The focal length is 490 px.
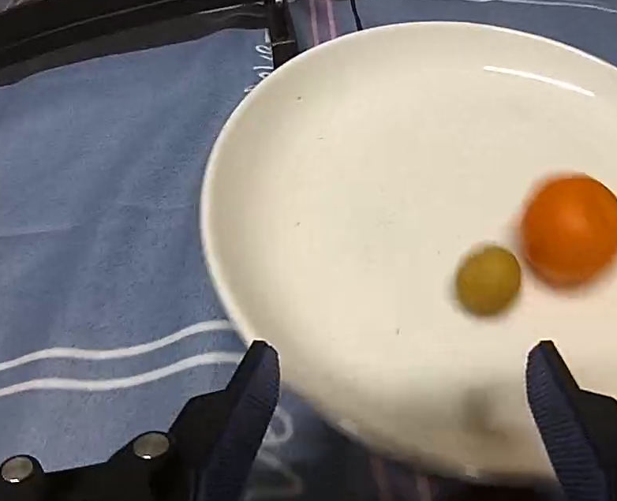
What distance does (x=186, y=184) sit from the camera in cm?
23.7

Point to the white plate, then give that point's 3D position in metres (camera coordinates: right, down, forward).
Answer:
[344, 152], at (0.017, -0.048, 0.233)

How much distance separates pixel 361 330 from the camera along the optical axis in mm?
179

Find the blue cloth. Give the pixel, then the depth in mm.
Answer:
[38, 224], 231 mm

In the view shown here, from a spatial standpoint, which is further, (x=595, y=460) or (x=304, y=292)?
(x=304, y=292)

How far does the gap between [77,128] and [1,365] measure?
6.13 inches

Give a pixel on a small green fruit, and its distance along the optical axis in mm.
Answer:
(487, 278), 161 mm

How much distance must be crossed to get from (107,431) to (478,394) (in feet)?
0.454

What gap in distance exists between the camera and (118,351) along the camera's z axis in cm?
18.5

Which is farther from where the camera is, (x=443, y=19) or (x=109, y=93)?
(x=443, y=19)

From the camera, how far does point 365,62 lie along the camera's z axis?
0.251 meters

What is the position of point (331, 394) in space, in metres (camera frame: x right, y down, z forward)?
(0.006, 0.043, 0.142)

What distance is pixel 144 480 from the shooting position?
0.233ft

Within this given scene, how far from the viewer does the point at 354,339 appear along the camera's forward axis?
17.6cm

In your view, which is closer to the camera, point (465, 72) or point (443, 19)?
point (465, 72)

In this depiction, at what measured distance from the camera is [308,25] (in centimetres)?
32.8

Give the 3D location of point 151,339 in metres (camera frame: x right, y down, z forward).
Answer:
(-0.064, 0.036, 0.187)

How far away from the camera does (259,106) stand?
222mm

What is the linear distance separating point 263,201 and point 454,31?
0.157m

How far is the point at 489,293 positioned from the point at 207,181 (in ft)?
0.378
